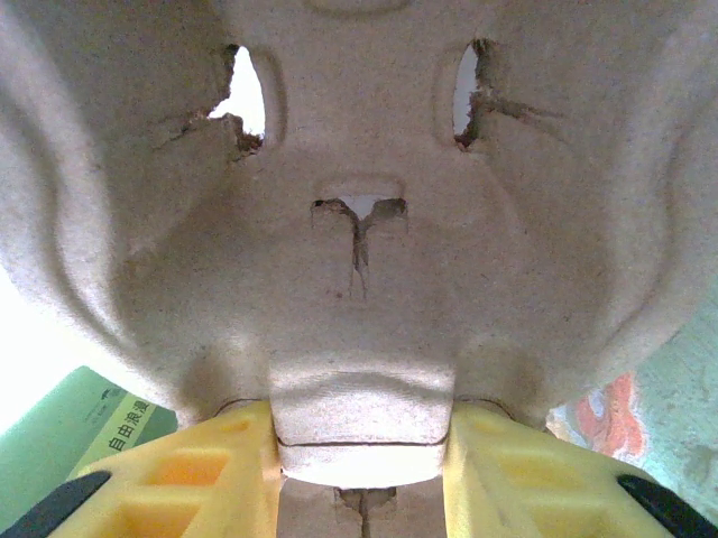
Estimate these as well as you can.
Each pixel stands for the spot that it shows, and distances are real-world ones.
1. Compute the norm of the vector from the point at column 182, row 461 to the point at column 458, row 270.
Roughly 2.4 in
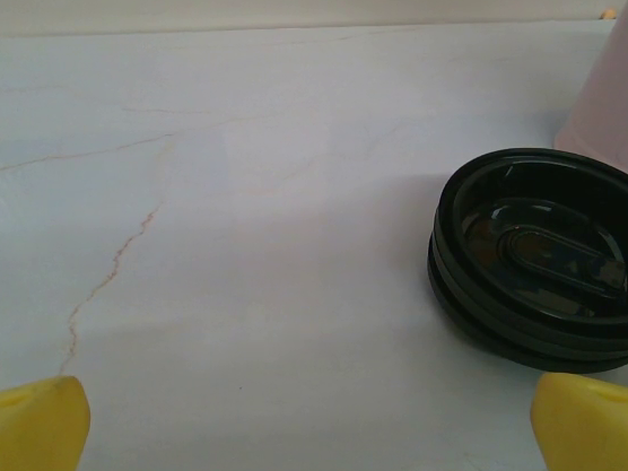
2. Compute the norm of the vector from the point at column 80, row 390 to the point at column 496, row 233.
Roughly 6.5 in
